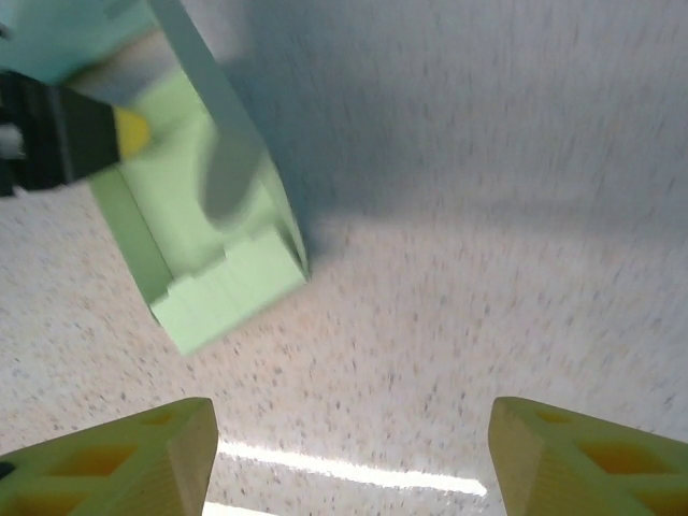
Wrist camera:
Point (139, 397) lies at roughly 31.3 centimeters from the camera.
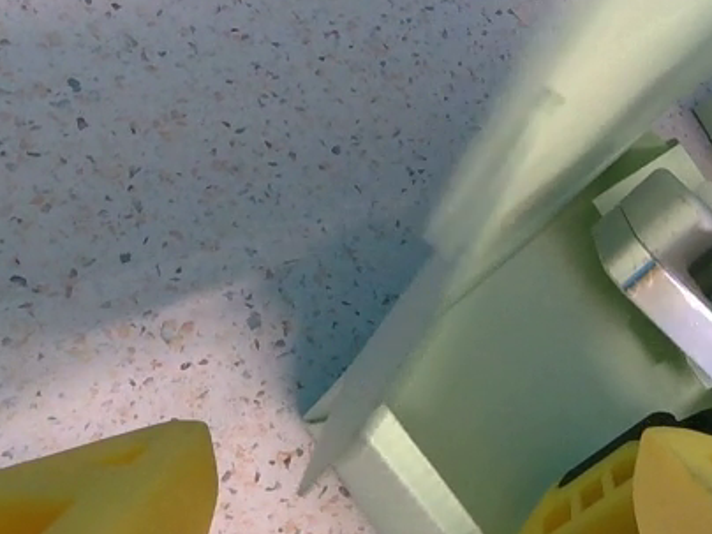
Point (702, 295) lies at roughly 12.5 centimeters from the camera.
